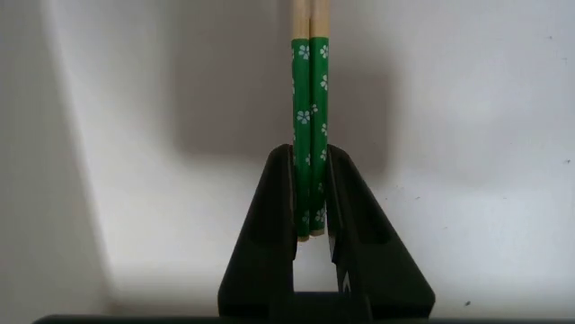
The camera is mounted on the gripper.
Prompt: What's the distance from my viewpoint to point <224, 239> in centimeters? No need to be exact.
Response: 17

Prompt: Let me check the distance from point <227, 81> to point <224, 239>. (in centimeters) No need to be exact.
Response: 9

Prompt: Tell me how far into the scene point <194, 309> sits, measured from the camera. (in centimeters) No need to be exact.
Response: 18

